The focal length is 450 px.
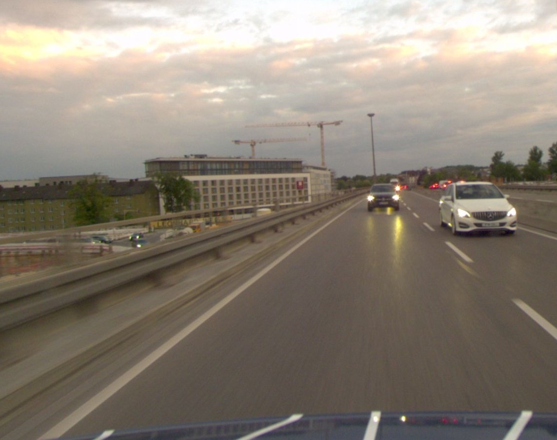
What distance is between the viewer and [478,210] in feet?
41.9

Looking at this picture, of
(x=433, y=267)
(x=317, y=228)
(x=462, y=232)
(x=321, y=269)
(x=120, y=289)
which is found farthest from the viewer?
(x=317, y=228)

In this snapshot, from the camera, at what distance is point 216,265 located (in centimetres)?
914

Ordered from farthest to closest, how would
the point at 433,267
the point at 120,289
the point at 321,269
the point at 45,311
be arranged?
the point at 321,269, the point at 433,267, the point at 120,289, the point at 45,311

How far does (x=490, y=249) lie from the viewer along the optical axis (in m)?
9.89

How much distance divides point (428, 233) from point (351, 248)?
3.52 meters

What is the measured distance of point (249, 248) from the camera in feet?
37.2

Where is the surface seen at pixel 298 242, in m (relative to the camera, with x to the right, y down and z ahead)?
(0.73, 0.65, 13.54)

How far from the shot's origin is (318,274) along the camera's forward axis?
28.0ft

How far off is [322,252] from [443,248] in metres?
3.03

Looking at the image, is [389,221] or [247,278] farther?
[389,221]

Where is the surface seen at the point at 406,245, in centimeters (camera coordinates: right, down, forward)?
(339, 69, 1126)

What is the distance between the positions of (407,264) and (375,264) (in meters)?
0.67

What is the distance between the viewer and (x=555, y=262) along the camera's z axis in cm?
785

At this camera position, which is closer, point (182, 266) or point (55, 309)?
point (55, 309)

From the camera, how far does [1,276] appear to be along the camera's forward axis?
7236cm

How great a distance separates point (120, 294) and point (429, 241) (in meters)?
8.53

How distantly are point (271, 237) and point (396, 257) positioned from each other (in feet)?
15.4

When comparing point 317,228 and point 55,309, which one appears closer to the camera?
point 55,309

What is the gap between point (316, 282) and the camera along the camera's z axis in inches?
306

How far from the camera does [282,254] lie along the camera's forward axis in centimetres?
1147

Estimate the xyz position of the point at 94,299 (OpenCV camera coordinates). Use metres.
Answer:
(-1.84, 0.82, 5.35)

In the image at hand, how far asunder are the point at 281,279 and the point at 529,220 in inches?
442
